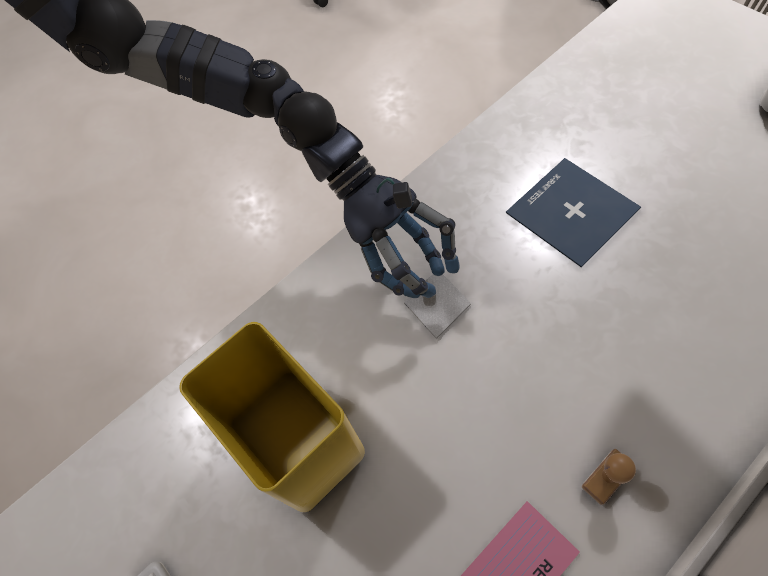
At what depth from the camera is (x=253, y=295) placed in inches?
74.77

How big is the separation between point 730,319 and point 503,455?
35.5cm

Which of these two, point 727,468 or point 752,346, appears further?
point 752,346

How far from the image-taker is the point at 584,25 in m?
2.340

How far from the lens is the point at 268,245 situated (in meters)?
1.986

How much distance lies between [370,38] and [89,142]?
1.225 m

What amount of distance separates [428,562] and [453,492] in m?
0.083

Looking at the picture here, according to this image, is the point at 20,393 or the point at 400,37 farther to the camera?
the point at 400,37

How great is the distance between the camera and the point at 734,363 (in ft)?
2.399

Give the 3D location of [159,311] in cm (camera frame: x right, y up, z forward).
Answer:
(-74.5, -7.8, 190.6)

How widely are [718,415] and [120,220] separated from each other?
2.001 metres

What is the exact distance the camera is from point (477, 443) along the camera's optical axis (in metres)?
0.716

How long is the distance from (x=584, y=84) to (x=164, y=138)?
5.872 ft

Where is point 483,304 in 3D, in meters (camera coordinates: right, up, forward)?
(0.139, -0.023, 0.803)

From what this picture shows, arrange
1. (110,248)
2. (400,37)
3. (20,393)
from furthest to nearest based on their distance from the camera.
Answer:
(400,37) → (110,248) → (20,393)

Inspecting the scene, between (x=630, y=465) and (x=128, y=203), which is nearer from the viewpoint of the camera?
(x=630, y=465)

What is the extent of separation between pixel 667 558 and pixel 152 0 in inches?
117.64

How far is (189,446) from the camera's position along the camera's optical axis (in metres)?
0.750

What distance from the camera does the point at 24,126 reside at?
238.3 centimetres

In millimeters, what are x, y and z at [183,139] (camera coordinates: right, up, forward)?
(-789, 584, 2260)

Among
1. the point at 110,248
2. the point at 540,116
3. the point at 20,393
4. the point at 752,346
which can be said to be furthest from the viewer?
the point at 110,248

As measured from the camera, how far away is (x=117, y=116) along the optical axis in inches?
92.78

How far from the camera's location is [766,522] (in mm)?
544
